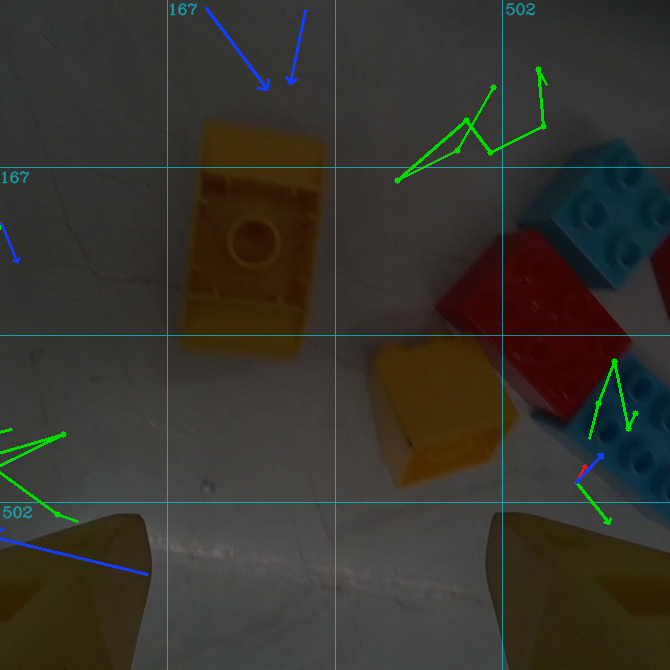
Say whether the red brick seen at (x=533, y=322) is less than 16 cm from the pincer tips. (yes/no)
yes
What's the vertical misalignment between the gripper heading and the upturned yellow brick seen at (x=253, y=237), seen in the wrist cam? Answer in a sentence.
Go 3.4 cm up.
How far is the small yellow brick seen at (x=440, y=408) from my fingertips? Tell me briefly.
Close to 6.5 cm.
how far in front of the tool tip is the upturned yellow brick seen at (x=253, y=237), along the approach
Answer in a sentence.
It's 6.9 cm.
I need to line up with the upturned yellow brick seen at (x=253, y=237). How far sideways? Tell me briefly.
1.6 cm to the left or so.
